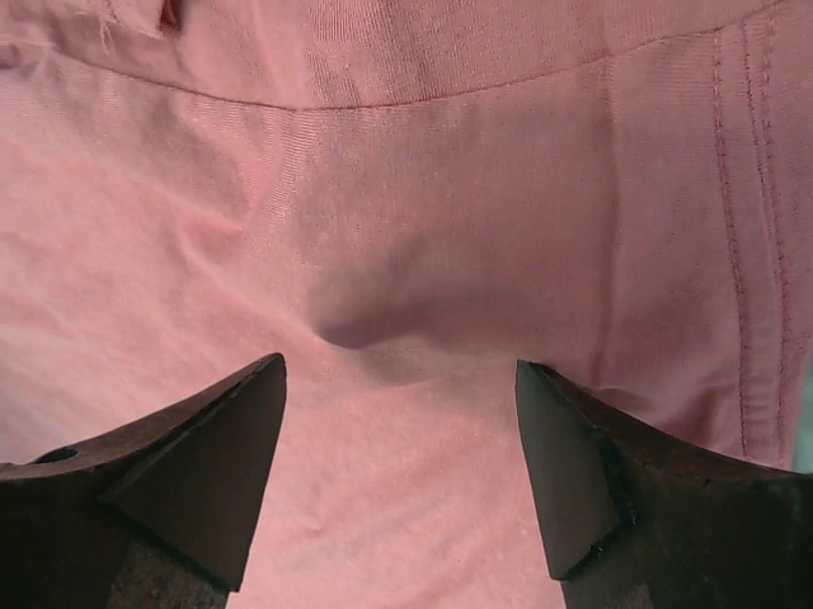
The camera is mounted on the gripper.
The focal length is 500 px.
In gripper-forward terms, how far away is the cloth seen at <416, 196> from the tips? Around 2.4 cm to go.
